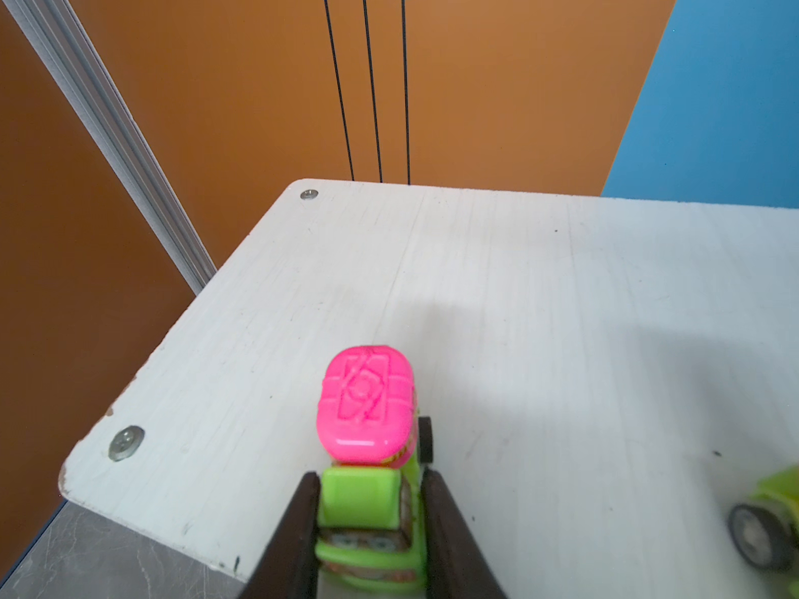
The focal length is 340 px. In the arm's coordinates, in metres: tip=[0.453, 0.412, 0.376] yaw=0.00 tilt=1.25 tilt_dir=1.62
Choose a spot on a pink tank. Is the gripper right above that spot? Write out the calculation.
Pink tank: at (366, 411)
Spot straight below the gripper: (367, 489)
Error right in the image ≈ 0.003 m
Error up in the image ≈ 0.008 m
Image right, in the arm's axes = (cos(yaw), sin(yaw)) = (cos(0.00), sin(0.00)) = (1.000, 0.000)
Image up, in the arm's axes = (-sin(yaw), cos(yaw)) = (0.000, 1.000)
Move = error right × image right + error up × image up = 0.003 × (1.000, 0.000) + 0.008 × (0.000, 1.000) = (0.003, 0.008) m
Target = tip + move = (0.453, 0.412) + (0.003, 0.008) = (0.456, 0.420) m
Distance to move = √(0.003² + 0.008²) = 0.009 m
Lined up (within 0.02 m)? 0.009 < 0.02, so yes
